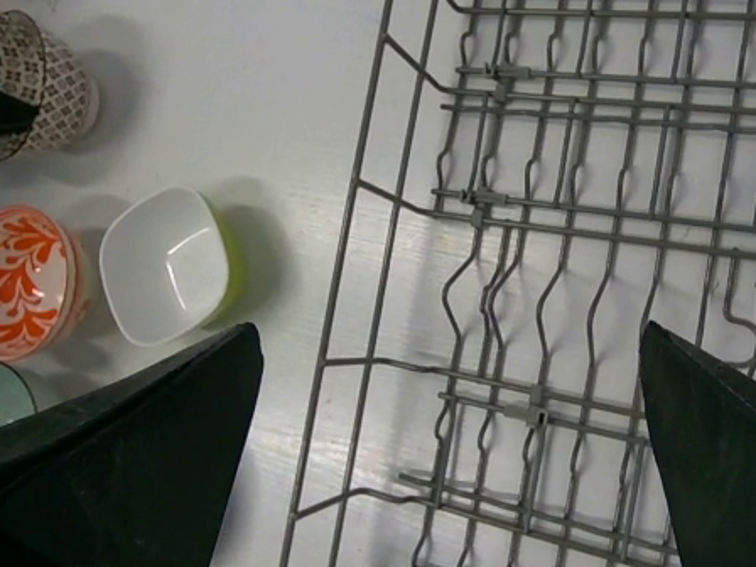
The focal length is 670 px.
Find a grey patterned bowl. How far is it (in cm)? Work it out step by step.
Position in the image: (16, 59)
Endpoints: (29, 18), (38, 149)
Size in the image = √((38 - 29)² + (149 - 18)²) = 131 px
True size ≈ 10.3 cm
Depth = focal length × true size / size in the image = 670 × 10.3 / 131 = 52.7 cm
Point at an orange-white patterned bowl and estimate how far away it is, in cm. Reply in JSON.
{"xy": [24, 284], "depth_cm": 52.9}
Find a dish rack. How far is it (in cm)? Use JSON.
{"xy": [691, 98], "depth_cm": 40.1}
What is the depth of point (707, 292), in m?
0.385
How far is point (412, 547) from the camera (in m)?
0.428
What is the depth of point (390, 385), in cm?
44.4
